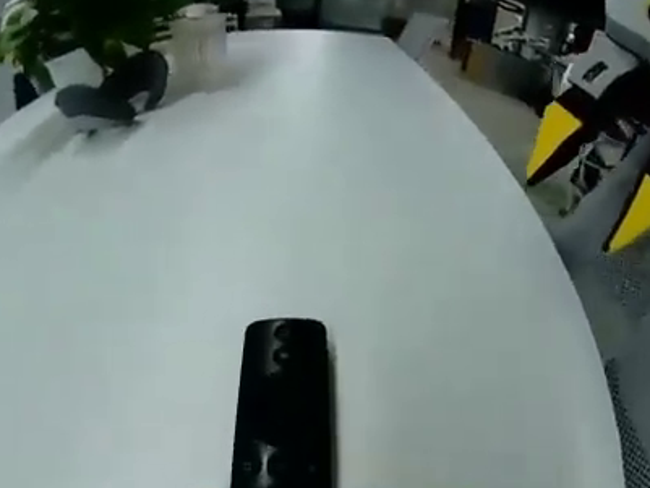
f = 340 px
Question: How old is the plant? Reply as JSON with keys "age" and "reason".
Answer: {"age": null, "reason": "The photo can't show the plant's age."}

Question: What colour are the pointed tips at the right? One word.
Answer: Yellow

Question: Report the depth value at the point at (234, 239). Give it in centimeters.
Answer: Depth: 21.0 cm.

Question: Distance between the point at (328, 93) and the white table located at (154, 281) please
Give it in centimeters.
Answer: Estimated: 37.4 cm.

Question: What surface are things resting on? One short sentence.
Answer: They are on a smooth white table.

